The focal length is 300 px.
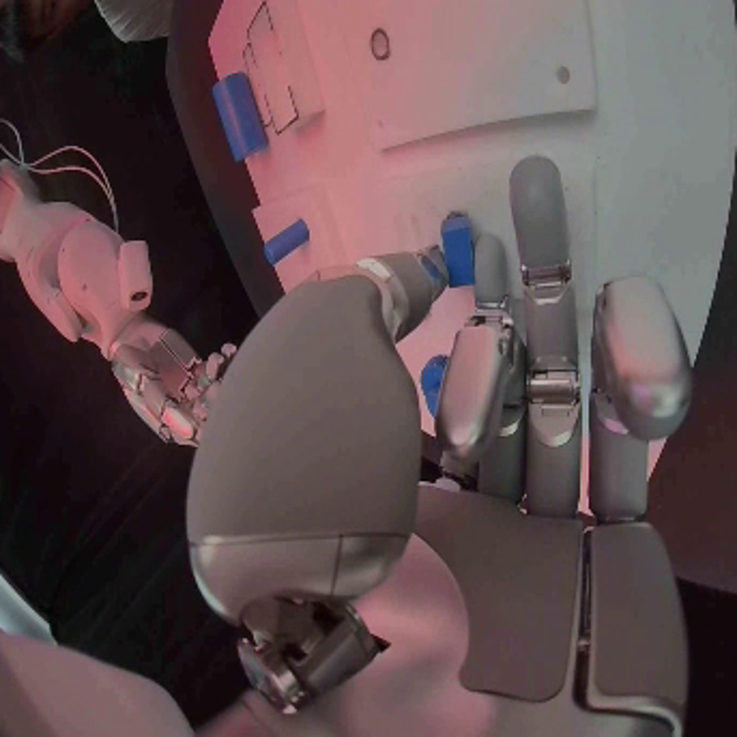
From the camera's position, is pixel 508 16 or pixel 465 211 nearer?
pixel 508 16

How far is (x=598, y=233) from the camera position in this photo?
0.274 ft

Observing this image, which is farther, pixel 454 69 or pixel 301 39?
pixel 301 39

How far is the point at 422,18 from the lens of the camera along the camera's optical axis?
0.260 ft

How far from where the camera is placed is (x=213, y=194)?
0.47 metres

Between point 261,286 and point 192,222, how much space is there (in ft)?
0.98

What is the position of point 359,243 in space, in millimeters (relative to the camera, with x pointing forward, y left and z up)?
(204, 8, 72)

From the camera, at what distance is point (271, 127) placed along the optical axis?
0.683 ft

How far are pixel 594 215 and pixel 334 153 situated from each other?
15.9cm

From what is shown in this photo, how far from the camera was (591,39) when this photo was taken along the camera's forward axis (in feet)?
0.15

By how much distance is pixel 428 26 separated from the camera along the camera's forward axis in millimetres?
80

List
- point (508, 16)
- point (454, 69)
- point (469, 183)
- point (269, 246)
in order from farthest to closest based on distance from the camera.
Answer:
point (269, 246) > point (469, 183) > point (454, 69) > point (508, 16)

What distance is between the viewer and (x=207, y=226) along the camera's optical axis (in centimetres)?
63.5

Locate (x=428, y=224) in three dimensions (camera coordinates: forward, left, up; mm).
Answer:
(141, -30, 60)

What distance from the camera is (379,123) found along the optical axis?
125mm

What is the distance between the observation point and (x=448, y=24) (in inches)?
2.93

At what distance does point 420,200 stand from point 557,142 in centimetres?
7.4

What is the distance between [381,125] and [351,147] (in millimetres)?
38

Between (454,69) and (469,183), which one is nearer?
(454,69)

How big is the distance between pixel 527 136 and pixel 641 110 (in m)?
0.04

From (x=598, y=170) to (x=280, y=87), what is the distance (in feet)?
0.60

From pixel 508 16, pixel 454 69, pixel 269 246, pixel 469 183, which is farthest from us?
pixel 269 246

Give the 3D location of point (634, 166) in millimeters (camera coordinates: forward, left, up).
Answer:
(60, -88, 53)
